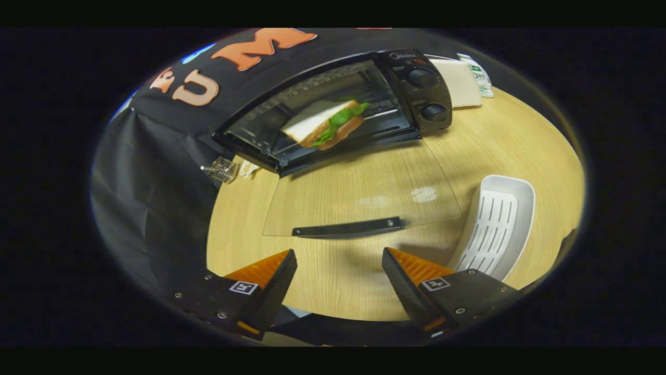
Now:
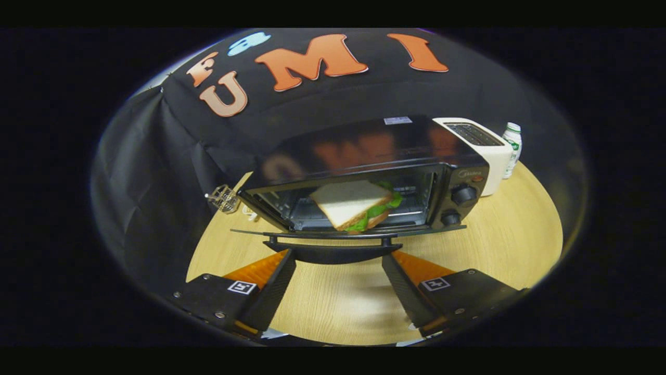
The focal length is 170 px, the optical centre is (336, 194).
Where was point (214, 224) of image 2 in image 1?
[220, 198]
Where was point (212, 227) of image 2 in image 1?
[219, 202]
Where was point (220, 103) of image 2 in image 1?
[194, 96]
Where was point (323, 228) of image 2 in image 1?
[305, 156]
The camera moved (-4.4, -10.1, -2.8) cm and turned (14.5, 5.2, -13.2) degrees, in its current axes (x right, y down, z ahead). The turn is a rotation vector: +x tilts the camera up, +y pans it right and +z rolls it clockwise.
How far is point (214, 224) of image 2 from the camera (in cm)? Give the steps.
Same point in image 1: (220, 198)
Lens distortion: too large to triangulate
Depth ≈ 62.3 cm
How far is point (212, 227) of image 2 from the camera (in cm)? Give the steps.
Same point in image 1: (219, 202)
Lens distortion: too large to triangulate
Depth ≈ 61.3 cm
